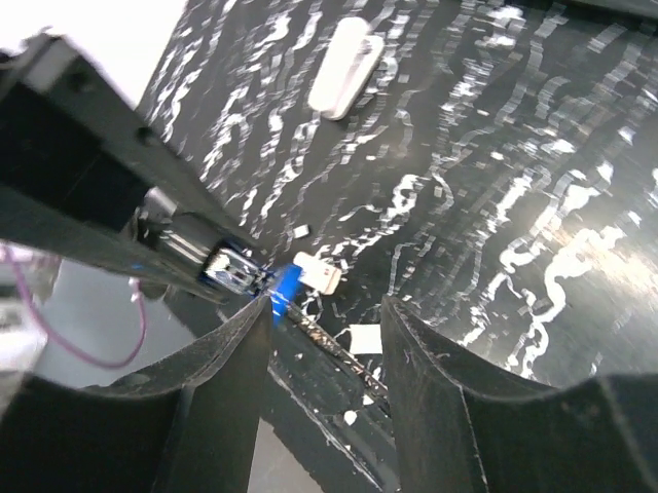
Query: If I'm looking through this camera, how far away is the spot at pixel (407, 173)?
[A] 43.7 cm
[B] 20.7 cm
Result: A
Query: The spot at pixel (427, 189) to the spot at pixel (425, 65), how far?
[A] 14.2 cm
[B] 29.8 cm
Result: A
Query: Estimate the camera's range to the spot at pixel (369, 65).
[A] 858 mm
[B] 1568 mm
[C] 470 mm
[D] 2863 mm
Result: C
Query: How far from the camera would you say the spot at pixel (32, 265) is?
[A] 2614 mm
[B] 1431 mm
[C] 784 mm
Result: C
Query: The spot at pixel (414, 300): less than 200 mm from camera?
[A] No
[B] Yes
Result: A
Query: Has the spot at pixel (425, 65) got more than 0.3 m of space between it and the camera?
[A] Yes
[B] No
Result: A
